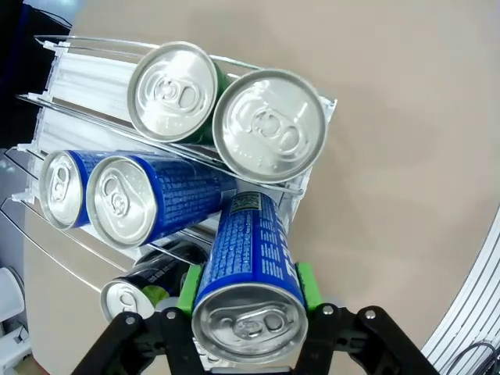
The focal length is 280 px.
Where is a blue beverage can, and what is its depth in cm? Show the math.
Position in the image: (243, 241)
Endpoints: (200, 283), (296, 272)
Apparent span = sqrt((296 - 200)^2 + (283 - 272)^2) = 97 px
Real span: about 4.2 cm
Depth = focal length * real span / apparent span = 280 * 4.2 / 97 = 12.1 cm
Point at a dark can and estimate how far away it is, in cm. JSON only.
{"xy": [129, 298], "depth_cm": 17.1}
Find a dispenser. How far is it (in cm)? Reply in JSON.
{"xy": [86, 75], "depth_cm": 29.2}
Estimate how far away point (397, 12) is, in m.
0.224
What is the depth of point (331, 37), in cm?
24.2
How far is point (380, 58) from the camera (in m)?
0.235
